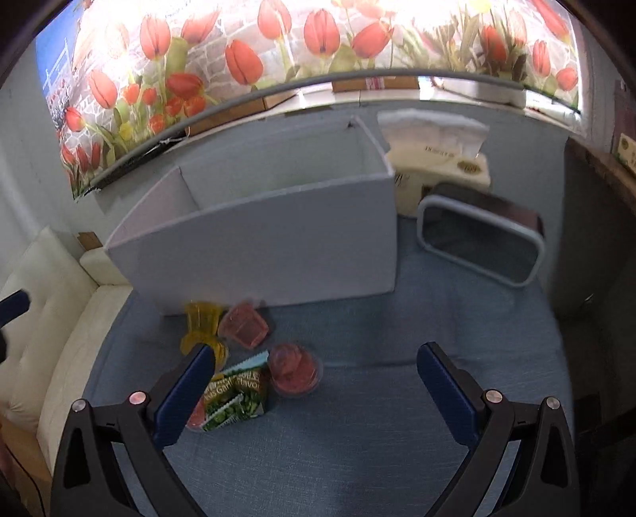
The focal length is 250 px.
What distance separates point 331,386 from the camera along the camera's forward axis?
6.97 inches

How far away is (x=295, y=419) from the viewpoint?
0.536ft

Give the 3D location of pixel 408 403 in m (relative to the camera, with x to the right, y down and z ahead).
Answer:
(0.070, 0.095, 0.153)

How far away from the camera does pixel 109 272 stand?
0.78 metres

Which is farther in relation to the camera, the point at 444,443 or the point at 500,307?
the point at 500,307

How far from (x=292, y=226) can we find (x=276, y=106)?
1.454ft

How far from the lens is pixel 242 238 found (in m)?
0.18

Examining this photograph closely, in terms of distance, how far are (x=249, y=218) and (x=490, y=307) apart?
8.75 inches

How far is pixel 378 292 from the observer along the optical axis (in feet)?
0.73

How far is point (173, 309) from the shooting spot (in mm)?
255

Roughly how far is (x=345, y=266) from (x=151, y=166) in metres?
0.61

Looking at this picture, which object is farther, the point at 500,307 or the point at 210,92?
the point at 210,92

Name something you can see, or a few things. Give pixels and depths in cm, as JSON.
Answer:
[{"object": "pink cup", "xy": [294, 370], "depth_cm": 16.8}, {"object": "box", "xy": [278, 255], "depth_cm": 19.1}, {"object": "grey-rimmed tray", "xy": [481, 247], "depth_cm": 19.3}, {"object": "green packet", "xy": [235, 396], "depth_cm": 16.0}, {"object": "white tissue pack", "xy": [437, 159], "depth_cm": 23.1}]

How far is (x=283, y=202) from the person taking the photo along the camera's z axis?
0.512 feet

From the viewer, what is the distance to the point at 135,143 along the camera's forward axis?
15.73 inches

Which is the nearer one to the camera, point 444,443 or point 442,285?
point 444,443

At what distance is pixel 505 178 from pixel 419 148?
0.30m

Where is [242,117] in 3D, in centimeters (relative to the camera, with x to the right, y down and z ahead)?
(-16.0, -35.4, 45.2)
